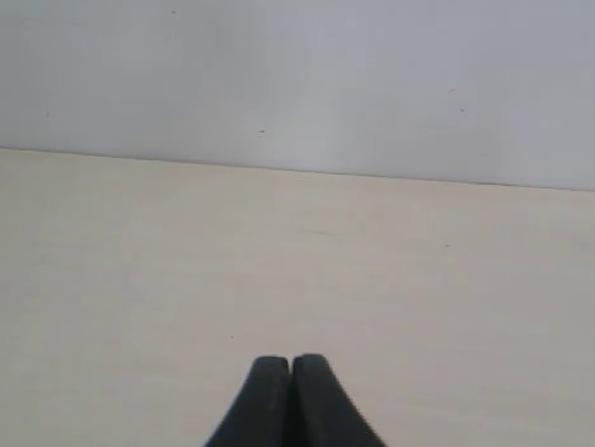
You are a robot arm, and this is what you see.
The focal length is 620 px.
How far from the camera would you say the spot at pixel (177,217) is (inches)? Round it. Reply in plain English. 24 inches, roughly.
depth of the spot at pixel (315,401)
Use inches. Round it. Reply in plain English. It's about 4 inches away.
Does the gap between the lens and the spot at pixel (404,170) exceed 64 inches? no
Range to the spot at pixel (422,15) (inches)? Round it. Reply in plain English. 24 inches.
